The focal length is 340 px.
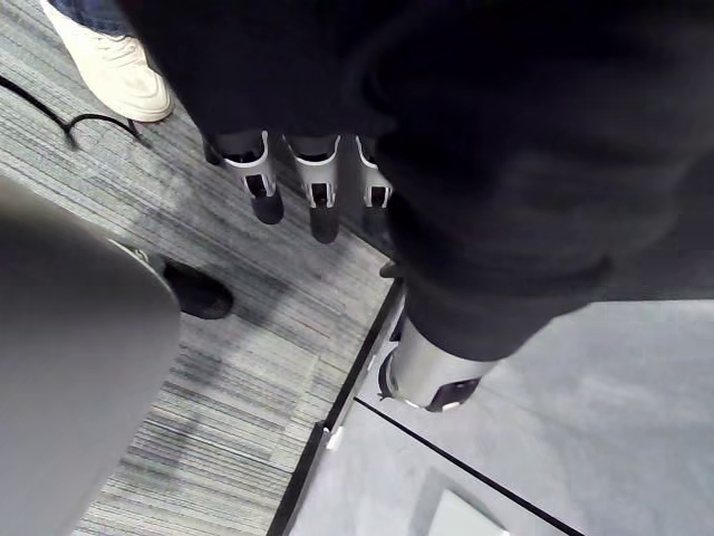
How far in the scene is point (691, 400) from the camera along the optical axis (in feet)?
0.885

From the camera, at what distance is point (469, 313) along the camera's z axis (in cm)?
8.7

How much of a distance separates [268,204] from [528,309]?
13.6cm

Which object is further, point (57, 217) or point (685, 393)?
point (685, 393)

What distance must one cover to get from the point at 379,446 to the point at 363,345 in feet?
0.676

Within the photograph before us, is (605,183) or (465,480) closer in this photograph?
(605,183)

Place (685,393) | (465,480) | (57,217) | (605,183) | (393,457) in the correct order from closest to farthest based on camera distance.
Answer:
(605,183)
(57,217)
(685,393)
(465,480)
(393,457)

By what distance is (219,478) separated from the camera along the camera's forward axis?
0.605m

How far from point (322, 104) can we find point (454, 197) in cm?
3.4

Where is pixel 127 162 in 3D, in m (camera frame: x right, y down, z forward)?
(-0.371, -0.182, 0.524)

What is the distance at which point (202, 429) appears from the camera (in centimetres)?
59.1

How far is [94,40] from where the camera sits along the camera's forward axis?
1.387 ft

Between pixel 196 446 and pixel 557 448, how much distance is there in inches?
22.05

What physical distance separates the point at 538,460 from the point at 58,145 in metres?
0.741

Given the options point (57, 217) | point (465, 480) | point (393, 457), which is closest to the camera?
point (57, 217)

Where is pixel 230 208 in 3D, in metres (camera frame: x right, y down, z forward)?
(-0.239, -0.125, 0.591)

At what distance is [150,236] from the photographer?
1.767 feet

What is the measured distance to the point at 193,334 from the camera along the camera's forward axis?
22.67 inches

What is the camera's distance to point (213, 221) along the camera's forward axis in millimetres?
580

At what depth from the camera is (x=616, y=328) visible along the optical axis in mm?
344

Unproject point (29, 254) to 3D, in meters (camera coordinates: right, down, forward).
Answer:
(-0.083, -0.006, 0.082)

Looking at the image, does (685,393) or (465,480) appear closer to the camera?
(685,393)

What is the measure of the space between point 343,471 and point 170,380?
1.119 ft
